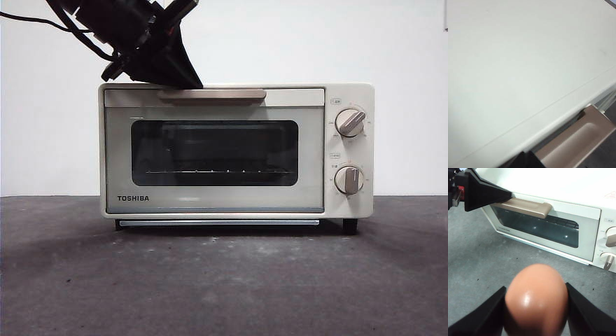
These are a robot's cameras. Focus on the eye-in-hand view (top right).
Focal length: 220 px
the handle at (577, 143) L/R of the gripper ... right
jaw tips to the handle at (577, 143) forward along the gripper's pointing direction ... 23 millimeters
